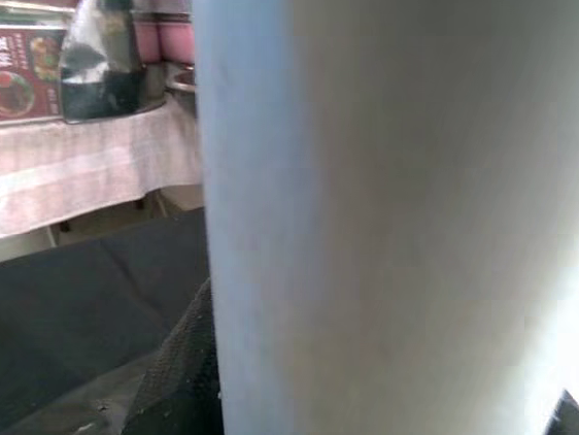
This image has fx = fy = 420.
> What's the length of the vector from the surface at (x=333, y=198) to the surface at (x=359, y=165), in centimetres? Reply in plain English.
About 0.5 cm, straight-line.
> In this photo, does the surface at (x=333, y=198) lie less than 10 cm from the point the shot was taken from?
Yep.
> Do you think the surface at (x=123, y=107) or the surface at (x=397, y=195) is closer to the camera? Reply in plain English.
The surface at (x=397, y=195) is the nearer one.
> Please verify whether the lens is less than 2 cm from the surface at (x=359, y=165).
Nope.
